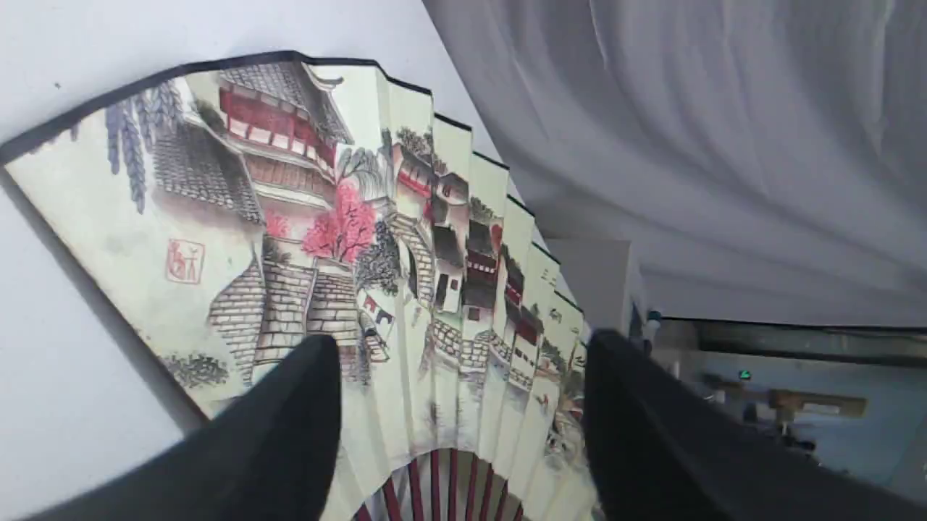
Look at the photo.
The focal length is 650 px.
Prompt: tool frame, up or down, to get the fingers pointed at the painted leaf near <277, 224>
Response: down

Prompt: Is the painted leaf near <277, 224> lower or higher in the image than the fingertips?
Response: higher

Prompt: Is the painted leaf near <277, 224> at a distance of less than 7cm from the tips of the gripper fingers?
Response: nope

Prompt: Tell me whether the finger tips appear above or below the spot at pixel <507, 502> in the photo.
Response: above

